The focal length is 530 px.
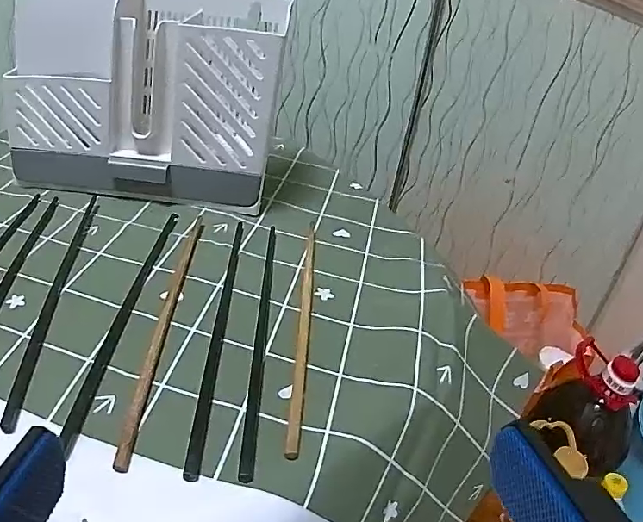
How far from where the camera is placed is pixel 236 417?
0.280m

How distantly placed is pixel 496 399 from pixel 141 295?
0.928ft

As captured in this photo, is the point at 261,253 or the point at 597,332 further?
the point at 597,332

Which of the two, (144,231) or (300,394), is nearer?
(300,394)

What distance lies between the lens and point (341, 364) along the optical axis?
33.3 centimetres

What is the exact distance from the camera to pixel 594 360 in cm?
65.5

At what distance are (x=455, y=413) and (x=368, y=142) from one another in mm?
579

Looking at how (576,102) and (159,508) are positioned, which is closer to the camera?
(159,508)

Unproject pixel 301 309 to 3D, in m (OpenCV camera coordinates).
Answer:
(-0.014, 0.033, 0.363)

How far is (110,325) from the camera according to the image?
0.317 metres

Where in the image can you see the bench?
(367, 357)

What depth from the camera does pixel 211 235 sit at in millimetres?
424

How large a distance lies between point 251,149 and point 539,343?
0.580m

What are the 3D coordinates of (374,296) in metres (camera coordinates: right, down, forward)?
(0.040, 0.027, 0.397)

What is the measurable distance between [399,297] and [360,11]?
1.731 feet

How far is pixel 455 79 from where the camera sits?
75.1 centimetres

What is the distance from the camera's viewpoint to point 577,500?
0.080 m

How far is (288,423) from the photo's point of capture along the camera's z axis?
0.281 m
